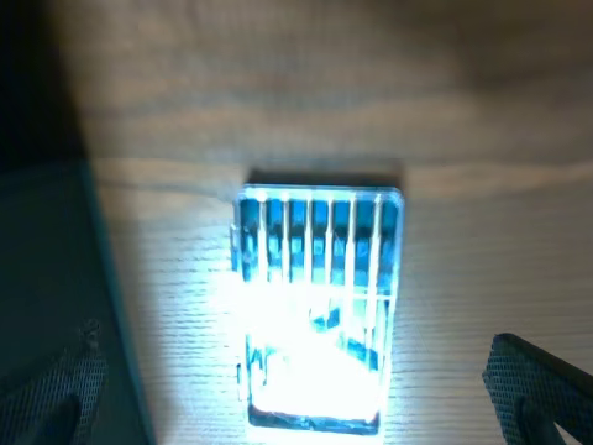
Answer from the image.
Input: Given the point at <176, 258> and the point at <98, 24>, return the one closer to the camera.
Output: Looks like the point at <98, 24>.
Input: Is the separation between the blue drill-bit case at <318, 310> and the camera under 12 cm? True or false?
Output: false
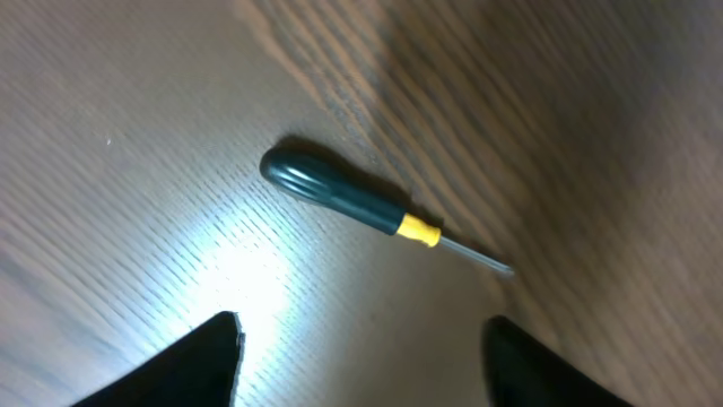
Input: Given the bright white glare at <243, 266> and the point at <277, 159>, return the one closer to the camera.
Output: Looks like the point at <277, 159>.
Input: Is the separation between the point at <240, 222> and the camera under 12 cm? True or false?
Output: false
